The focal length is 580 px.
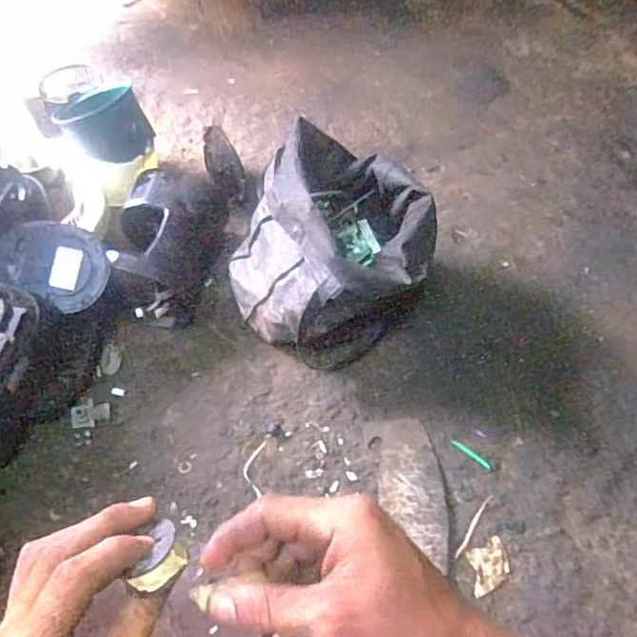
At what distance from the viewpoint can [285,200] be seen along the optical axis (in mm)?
878

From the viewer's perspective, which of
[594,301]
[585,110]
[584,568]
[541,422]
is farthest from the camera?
[585,110]

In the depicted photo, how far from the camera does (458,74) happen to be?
1522 mm

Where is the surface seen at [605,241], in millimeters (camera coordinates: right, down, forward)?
(568, -153, 1177)

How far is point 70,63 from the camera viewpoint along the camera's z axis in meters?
1.472

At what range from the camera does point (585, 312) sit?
1.081m

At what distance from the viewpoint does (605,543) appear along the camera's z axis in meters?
0.848

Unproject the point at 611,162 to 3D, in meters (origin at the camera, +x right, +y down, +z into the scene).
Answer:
(0.657, -0.349, 1.338)

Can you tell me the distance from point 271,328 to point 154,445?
270 mm

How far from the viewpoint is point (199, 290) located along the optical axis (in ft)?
3.487

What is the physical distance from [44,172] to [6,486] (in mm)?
572

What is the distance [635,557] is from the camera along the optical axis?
33.09 inches

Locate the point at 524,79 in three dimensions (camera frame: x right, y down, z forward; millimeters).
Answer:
(525, -609, 1519)

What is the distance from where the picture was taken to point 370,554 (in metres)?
0.268

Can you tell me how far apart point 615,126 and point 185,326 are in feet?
3.613

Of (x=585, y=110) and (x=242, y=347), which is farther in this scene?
(x=585, y=110)

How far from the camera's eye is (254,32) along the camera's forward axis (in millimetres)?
1596

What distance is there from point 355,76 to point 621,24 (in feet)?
2.555

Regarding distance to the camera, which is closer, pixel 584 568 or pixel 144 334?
pixel 584 568

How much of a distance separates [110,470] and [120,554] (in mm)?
673

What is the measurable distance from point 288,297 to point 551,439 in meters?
0.475

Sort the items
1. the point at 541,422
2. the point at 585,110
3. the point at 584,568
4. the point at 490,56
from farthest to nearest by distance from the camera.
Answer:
the point at 490,56, the point at 585,110, the point at 541,422, the point at 584,568

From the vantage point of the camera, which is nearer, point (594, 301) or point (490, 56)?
point (594, 301)
